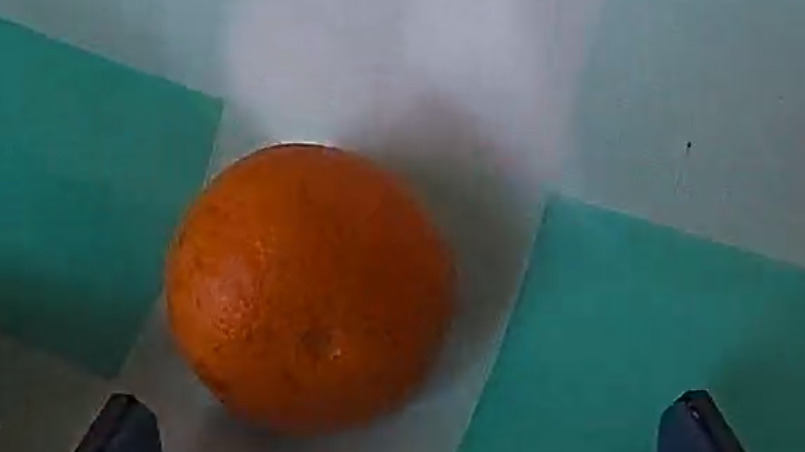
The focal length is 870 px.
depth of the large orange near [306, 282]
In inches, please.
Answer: 4.2 in
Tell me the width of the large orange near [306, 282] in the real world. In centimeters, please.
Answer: 3.9 cm
